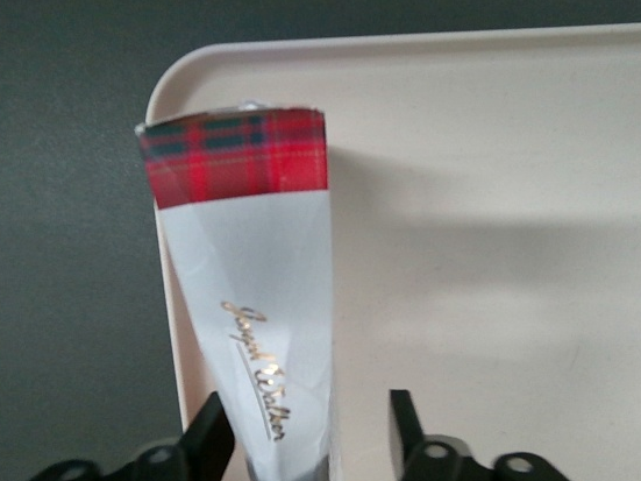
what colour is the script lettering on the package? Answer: Shiny gold
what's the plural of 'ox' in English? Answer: The plural of 'ox' is 'oxen'.
How far must the fingertips go to be at the cream tray located at <521, 269>? Answer: 113 mm
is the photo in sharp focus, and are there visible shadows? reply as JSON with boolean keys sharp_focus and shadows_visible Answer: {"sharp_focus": false, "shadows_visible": true}
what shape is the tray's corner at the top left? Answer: The tray's top-left corner is rounded.
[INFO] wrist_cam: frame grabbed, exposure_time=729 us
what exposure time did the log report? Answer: The log reported an exposure time of 729 us.
Give the lateral move that would center the gripper on the red cookie box located at <255, 302>. Answer: left: 6 mm
